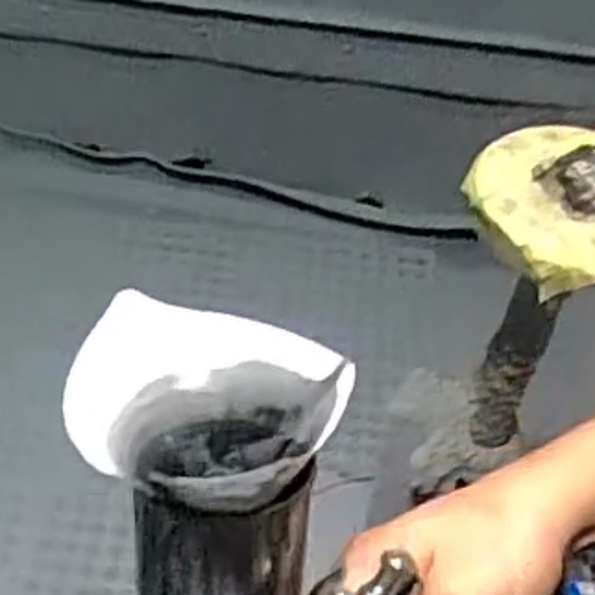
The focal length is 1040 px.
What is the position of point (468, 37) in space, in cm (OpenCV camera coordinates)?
(30.2, -45.9, 186.7)

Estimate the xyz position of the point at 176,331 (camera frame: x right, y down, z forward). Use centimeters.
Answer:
(-5.4, 1.5, 46.1)

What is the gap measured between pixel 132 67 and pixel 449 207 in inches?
28.79

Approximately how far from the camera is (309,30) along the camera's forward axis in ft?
5.99

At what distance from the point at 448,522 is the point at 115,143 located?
1.71 m

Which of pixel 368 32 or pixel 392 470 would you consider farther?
pixel 368 32

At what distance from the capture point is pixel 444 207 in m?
2.21

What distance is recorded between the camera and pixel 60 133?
203.2cm

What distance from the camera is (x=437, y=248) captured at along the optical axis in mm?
2122

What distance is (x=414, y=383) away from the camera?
1031 mm

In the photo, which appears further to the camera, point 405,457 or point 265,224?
point 265,224

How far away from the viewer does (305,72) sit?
1859mm

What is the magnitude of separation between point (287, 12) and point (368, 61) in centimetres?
16.7

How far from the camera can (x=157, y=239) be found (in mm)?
2114

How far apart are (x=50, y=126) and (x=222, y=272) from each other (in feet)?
1.46

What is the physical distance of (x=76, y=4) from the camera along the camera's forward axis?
1783mm

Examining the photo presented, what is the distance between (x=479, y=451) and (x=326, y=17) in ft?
3.46

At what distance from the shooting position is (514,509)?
1.484 feet

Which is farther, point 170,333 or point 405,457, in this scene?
point 405,457

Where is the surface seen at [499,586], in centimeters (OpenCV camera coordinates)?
(8.3, 11.9, 42.7)

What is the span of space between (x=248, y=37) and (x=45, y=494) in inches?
32.91

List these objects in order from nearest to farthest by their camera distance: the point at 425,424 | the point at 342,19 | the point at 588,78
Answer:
the point at 425,424, the point at 342,19, the point at 588,78

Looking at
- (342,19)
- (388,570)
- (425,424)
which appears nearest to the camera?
(388,570)
